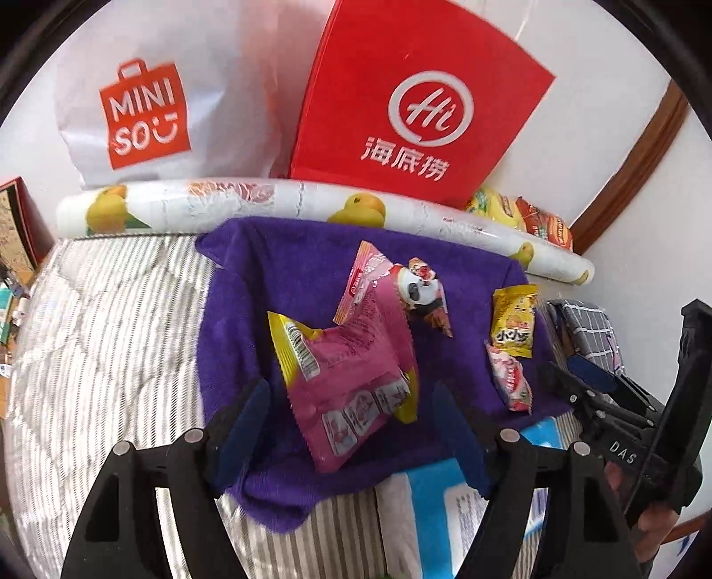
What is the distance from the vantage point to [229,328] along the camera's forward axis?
0.161 meters

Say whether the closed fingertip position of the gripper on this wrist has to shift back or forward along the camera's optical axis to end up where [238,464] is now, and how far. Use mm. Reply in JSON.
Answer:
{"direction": "back", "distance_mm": 58}

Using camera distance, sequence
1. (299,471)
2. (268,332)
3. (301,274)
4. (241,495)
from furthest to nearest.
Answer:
1. (301,274)
2. (268,332)
3. (299,471)
4. (241,495)

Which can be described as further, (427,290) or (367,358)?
(427,290)

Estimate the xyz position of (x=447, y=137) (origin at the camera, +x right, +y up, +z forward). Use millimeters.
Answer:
(97, 173, 225)

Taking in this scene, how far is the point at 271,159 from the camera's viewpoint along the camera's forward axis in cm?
25.2

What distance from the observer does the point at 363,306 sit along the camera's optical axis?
0.183 meters

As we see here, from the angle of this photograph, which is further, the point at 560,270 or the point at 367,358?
the point at 560,270

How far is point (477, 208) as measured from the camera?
341 mm

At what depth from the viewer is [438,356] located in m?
0.240

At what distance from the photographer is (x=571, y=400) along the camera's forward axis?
0.431 ft

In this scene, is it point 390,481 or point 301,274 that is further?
point 301,274

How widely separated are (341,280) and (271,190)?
101 millimetres

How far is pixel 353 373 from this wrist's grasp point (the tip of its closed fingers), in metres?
0.015

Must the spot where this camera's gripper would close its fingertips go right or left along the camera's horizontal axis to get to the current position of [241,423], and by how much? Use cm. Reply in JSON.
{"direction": "left", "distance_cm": 3.7}

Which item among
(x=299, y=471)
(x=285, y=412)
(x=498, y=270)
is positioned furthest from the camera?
(x=498, y=270)

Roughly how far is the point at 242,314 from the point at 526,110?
0.332 metres

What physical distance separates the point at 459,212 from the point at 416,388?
205mm

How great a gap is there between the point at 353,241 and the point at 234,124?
0.511 feet

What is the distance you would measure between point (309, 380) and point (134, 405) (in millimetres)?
136

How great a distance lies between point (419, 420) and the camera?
19.7cm

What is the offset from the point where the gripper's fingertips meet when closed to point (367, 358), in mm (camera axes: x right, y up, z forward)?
(9, 8, 17)

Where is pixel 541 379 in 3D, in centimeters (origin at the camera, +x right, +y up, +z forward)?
(13.8, -5.1, 15.9)

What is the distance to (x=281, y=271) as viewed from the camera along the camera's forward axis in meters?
0.229

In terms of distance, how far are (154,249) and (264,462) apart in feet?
0.708

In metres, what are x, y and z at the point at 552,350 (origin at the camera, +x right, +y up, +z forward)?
(0.235, -0.048, 0.255)

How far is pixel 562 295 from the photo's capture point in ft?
1.336
